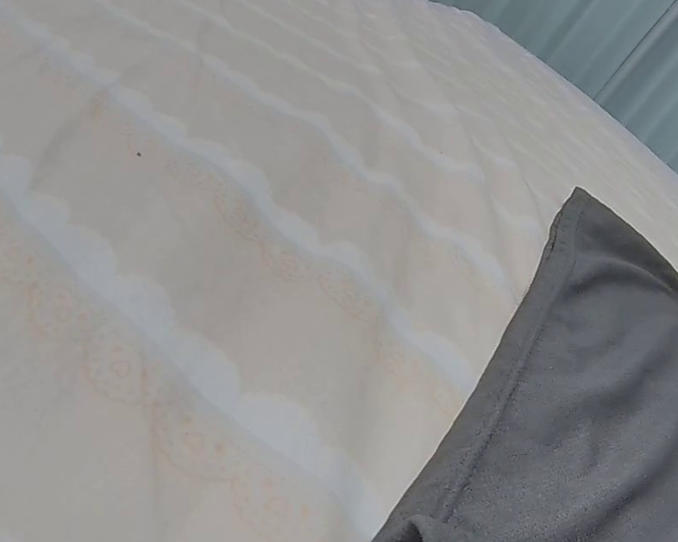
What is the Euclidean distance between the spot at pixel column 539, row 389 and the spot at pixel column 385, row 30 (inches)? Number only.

20.0

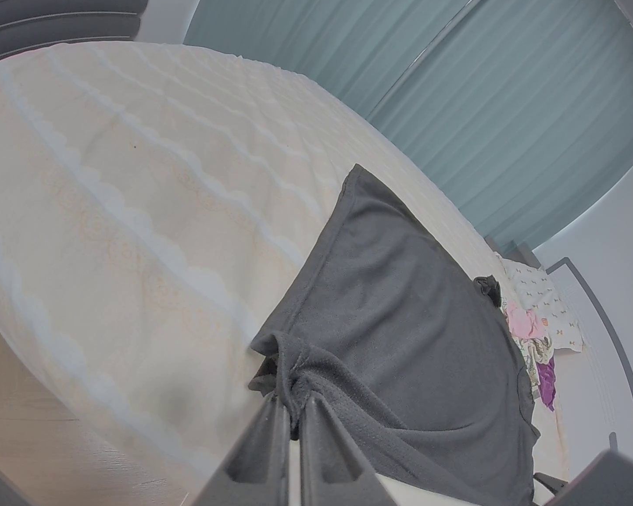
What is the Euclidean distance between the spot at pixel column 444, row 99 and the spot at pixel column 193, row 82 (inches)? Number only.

61.8

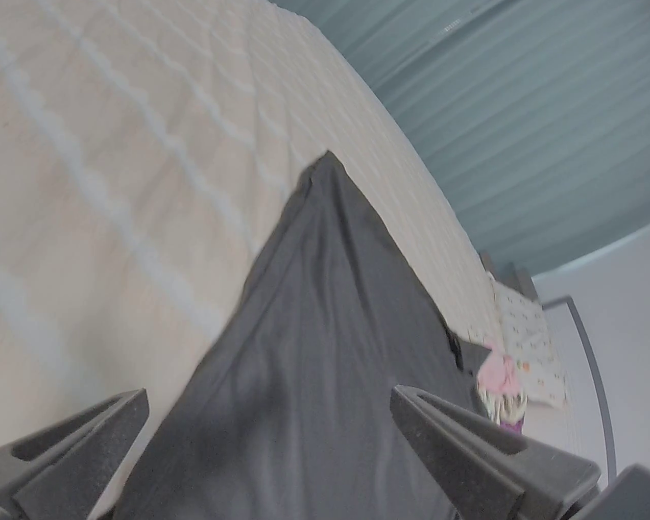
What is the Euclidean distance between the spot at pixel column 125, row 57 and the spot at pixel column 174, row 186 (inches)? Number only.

6.1

